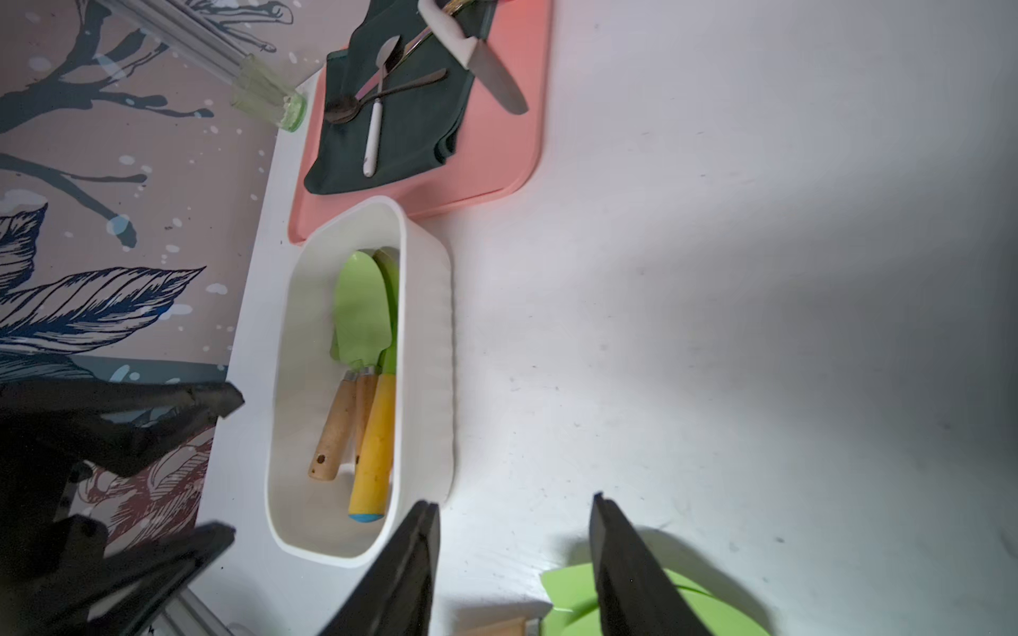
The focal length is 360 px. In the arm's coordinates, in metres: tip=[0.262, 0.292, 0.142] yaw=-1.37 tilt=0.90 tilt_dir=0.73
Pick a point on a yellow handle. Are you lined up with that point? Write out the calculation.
Yellow handle: at (374, 440)
Going straight down, the gripper lands at: (636, 469)
Gap right in the image ≈ -0.185 m
Gap up in the image ≈ 0.010 m
Image right, in the arm's axes = (cos(yaw), sin(yaw)) = (cos(-1.37), sin(-1.37)) = (0.199, -0.980)
Image up, in the arm's axes = (-sin(yaw), cos(yaw)) = (0.980, 0.199)
Move = gap right * image right + gap up * image up = -0.185 * (0.199, -0.980) + 0.010 * (0.980, 0.199) = (-0.027, 0.183) m
Target = tip + move = (0.262, 0.292) + (-0.027, 0.183) = (0.235, 0.475) m
Distance to move = sqrt((-0.027)^2 + 0.183^2) = 0.185 m
Lined up (within 0.02 m)? 0.185 >= 0.02, so no
